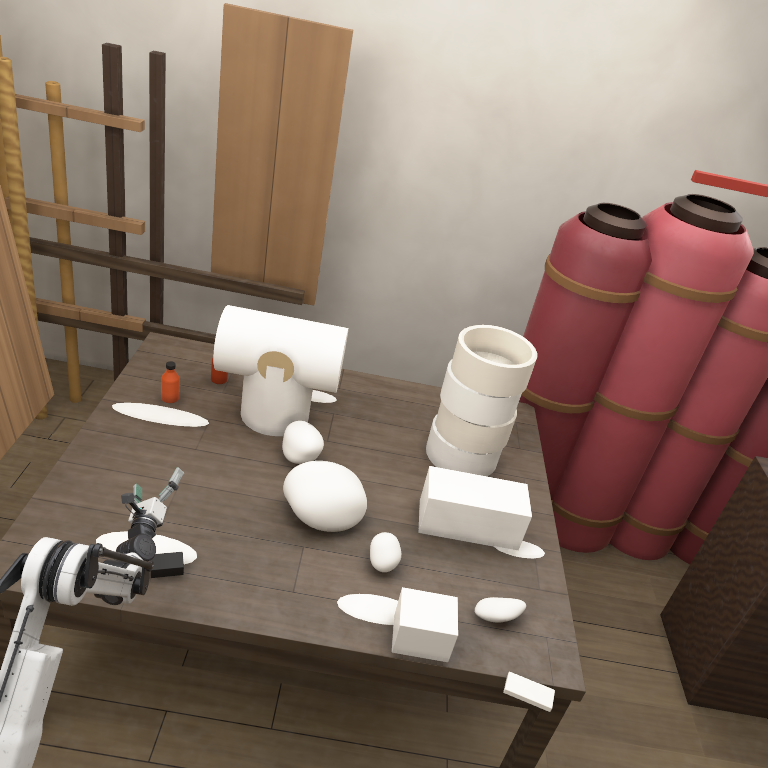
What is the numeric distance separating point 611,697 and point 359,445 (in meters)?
1.44

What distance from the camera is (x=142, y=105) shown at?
3258 millimetres

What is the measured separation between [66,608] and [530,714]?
54.02 inches

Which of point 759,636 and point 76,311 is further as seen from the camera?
point 76,311

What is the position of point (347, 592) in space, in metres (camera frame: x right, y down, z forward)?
(-0.108, 0.616, 2.116)

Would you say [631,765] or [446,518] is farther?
[631,765]

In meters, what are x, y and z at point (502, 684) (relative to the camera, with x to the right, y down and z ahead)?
(0.329, 0.834, 1.988)

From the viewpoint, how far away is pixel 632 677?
2960mm

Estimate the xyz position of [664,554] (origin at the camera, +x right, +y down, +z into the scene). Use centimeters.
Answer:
(140.3, 85.3, 358.1)

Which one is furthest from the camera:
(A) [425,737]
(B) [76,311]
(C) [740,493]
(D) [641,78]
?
(B) [76,311]

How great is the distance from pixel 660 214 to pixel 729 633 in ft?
5.32

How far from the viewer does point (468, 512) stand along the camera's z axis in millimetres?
2306

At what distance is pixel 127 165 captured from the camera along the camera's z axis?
3.42m

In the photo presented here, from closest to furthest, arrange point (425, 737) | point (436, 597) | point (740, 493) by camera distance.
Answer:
point (436, 597) → point (425, 737) → point (740, 493)

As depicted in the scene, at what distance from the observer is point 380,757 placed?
8.181 feet

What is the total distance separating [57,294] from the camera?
150.58 inches

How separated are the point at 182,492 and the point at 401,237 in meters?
1.76

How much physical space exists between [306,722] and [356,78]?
8.567 feet

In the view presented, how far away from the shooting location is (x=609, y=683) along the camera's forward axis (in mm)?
2916

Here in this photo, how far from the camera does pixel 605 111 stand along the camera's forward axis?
10.269ft

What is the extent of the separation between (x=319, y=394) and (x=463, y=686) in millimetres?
1308

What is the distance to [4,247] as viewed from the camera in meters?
2.24

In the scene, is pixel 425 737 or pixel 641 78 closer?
pixel 425 737
